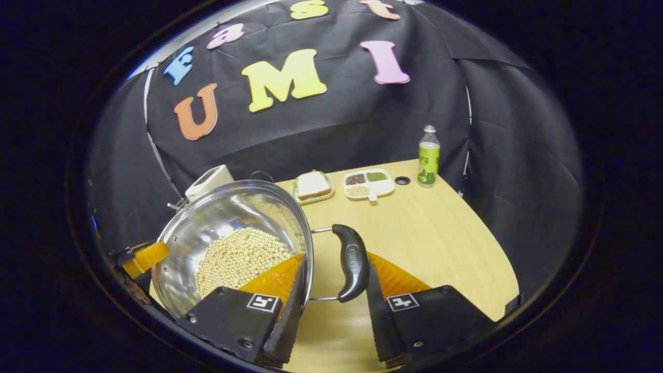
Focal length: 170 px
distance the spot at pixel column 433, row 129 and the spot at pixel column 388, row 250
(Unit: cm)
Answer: 38.0
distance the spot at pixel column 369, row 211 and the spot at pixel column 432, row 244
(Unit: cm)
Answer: 20.1
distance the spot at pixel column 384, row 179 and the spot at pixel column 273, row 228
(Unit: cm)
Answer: 42.7
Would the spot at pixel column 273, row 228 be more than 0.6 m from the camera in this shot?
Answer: no
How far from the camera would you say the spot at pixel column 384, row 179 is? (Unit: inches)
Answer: 21.6
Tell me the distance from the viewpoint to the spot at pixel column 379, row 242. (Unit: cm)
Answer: 35.3
